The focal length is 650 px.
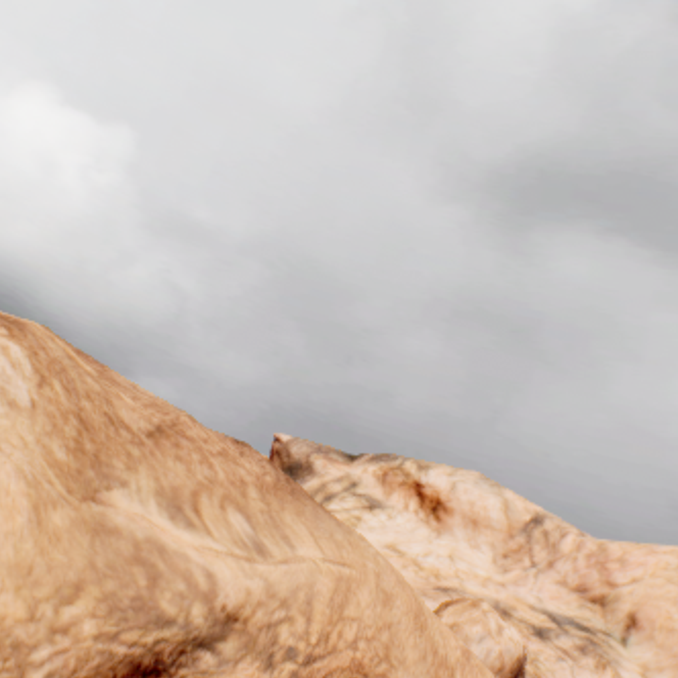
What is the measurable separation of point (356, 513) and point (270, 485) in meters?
23.3

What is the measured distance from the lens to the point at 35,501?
516 centimetres

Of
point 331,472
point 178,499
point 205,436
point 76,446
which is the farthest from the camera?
point 331,472

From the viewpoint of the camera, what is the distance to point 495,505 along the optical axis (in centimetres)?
3030

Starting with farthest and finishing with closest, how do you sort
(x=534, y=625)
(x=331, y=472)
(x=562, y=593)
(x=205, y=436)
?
(x=331, y=472)
(x=562, y=593)
(x=534, y=625)
(x=205, y=436)

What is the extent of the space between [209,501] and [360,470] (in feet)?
91.7

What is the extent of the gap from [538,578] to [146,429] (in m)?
24.7

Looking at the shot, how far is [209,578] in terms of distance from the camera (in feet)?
19.1

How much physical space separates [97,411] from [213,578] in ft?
7.01

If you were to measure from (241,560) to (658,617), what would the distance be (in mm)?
21900

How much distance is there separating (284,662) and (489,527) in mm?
25563

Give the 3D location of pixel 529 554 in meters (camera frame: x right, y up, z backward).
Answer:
(8.39, -9.57, -29.51)

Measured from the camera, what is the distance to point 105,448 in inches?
255

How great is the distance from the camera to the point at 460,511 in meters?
30.5

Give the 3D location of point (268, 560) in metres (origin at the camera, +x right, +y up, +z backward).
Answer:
(-0.72, -2.22, -6.59)

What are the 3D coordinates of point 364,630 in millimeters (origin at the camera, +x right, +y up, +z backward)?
(265, -3228, -7360)

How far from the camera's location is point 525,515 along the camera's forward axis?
30.9 meters

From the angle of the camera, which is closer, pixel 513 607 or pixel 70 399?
pixel 70 399

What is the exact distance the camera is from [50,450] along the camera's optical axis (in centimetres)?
584

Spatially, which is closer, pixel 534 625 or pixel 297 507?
pixel 297 507

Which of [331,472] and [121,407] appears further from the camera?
[331,472]

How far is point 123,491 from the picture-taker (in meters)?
6.33

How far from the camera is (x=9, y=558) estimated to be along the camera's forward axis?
15.6ft
